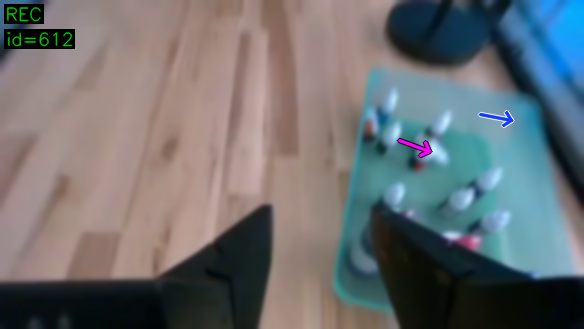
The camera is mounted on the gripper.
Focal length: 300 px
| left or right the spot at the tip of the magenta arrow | right |
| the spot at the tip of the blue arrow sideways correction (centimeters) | 22.7 to the right |
